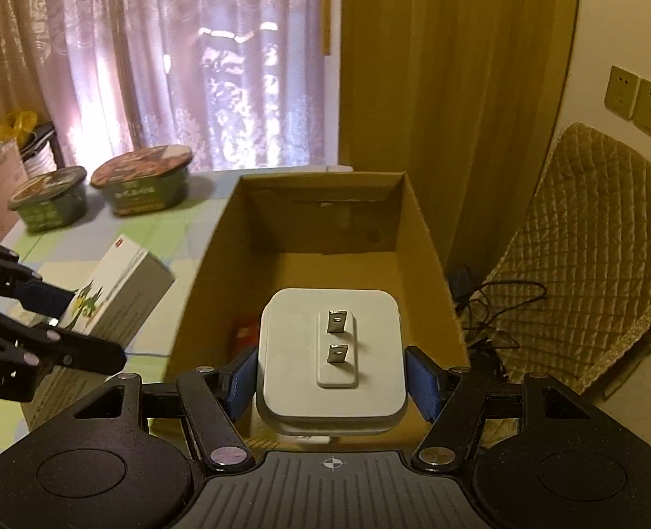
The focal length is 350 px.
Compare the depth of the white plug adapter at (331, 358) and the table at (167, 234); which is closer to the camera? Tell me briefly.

The white plug adapter, by the look of it.

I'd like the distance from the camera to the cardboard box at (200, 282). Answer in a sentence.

It's 0.301 metres away.

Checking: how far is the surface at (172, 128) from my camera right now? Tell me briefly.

Roughly 1.442 metres from the viewpoint.

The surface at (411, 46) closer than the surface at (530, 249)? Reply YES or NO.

YES.

